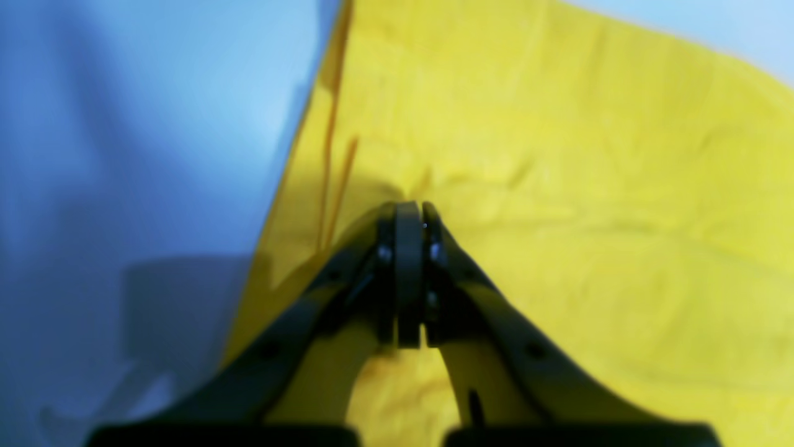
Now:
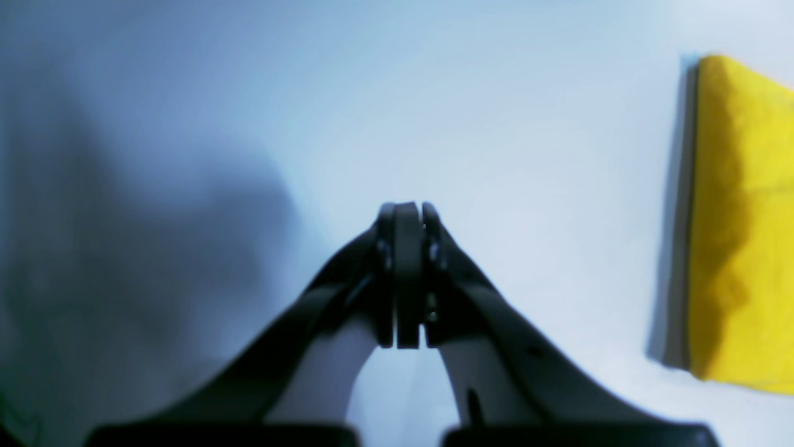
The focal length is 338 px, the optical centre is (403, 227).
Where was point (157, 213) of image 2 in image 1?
out of view
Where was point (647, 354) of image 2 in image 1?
out of view
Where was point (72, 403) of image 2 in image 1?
out of view
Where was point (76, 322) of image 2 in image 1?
out of view
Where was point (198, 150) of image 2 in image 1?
out of view
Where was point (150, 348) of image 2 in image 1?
out of view
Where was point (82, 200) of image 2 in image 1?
out of view
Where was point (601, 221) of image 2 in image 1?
hidden
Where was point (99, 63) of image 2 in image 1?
out of view
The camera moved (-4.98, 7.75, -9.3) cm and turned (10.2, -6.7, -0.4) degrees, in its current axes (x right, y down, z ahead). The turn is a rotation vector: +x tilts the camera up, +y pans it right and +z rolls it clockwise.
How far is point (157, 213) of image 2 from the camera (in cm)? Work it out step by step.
In image 1: out of view, so can't triangulate
Depth by eye ≈ 22.1 cm
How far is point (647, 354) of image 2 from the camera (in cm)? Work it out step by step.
In image 1: out of view, so can't triangulate
Depth by eye ≈ 17.5 cm
